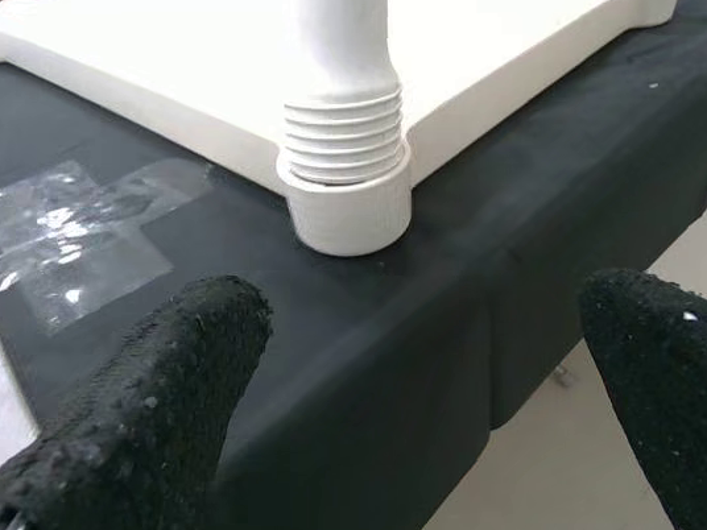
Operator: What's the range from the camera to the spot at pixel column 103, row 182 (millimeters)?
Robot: 313 mm
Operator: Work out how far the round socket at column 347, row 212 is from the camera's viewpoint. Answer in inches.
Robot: 8.5 in
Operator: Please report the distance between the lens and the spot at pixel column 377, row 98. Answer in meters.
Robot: 0.193 m
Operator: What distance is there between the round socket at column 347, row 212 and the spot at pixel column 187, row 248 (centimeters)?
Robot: 8.3 cm
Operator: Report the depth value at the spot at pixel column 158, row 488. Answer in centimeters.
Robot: 6.5 cm
